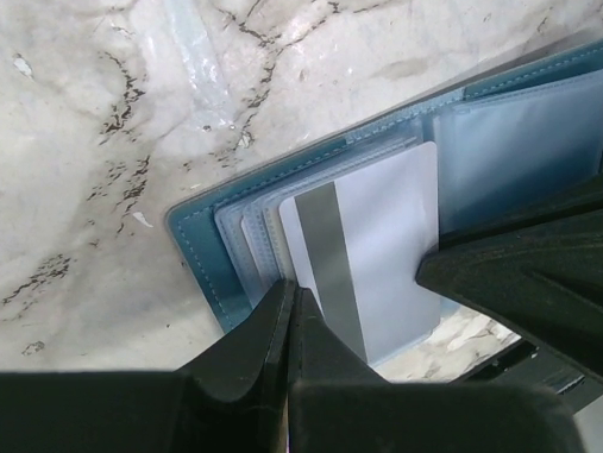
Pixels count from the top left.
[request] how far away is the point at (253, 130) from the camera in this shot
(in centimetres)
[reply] 13.1
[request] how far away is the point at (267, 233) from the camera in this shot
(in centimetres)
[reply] 13.9
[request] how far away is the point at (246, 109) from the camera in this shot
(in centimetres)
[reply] 12.8
